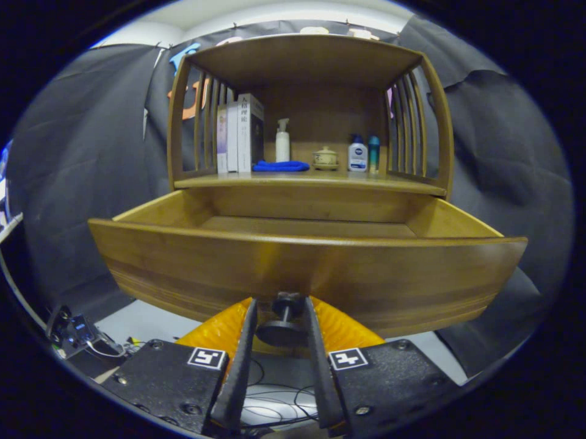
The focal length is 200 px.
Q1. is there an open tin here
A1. Nope.

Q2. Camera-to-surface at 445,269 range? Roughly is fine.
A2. Roughly 11 centimeters.

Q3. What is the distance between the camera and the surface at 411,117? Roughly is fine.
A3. 36 centimeters.

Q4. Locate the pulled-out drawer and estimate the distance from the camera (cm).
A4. 308,268, 12 centimeters

